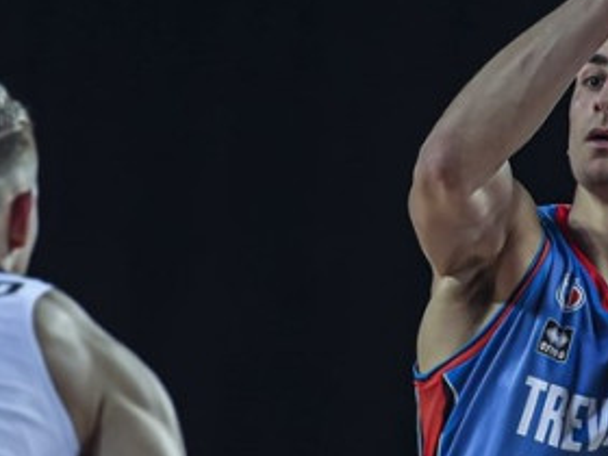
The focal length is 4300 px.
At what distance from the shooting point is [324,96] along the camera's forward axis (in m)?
19.5

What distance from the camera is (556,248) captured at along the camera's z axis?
351 inches

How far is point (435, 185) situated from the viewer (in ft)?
26.9

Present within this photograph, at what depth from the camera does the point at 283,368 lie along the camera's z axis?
19.1 metres

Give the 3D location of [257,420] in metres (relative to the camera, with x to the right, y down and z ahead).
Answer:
(-0.21, 0.85, 19.01)

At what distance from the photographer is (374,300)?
19203 millimetres

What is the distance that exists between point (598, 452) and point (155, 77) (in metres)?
11.4

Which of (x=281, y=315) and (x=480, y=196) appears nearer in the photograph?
(x=480, y=196)

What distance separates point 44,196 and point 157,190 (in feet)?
1.91

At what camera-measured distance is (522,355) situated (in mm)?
8563

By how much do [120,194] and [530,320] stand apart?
10.9 meters

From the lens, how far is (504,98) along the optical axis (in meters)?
8.06

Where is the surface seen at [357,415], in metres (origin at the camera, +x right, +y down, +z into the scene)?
(0.24, 0.83, 19.06)

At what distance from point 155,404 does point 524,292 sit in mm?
2857

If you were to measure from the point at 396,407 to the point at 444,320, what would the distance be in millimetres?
10333

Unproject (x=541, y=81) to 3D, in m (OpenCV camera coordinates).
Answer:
(0.44, -0.27, 8.01)

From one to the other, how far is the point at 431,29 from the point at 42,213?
1.95m

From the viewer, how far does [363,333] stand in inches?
753

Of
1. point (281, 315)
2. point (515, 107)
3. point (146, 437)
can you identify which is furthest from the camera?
point (281, 315)

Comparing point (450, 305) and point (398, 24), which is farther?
point (398, 24)

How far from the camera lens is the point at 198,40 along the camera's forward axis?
1971 centimetres

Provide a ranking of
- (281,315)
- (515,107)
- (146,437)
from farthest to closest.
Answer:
(281,315) → (515,107) → (146,437)

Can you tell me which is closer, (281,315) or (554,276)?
(554,276)
